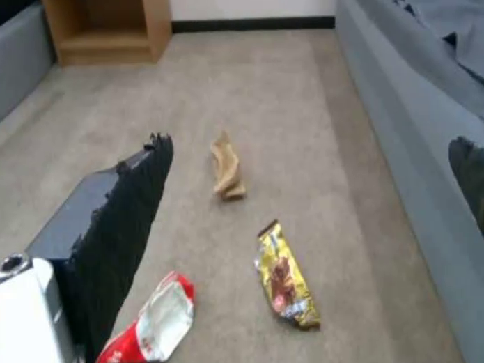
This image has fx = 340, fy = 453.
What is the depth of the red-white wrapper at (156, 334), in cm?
53.8
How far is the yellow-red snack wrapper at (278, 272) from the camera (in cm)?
60.0
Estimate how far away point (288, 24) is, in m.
1.717
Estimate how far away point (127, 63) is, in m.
1.422
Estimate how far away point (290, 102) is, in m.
1.169
